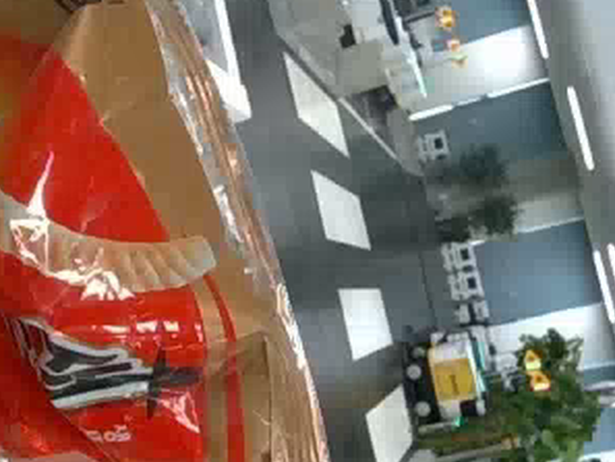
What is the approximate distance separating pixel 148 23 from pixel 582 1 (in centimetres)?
17.4

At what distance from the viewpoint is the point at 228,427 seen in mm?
153

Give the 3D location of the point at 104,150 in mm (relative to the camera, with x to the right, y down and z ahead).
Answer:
(-35, -14, 141)

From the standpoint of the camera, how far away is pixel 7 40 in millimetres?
154

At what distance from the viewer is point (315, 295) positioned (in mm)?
4779

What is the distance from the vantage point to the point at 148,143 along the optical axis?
0.473 ft

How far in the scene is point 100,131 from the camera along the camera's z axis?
140 mm

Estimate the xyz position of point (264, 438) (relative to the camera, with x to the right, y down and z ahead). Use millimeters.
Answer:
(-8, 40, 154)

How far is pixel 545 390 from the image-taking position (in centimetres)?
614.7

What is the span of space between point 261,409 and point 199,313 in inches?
0.90

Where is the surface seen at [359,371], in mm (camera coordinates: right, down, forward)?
(322, 907, 5250)

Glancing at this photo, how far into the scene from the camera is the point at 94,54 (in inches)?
5.54

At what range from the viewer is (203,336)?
147mm

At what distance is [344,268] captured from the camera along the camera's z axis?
5.463 meters
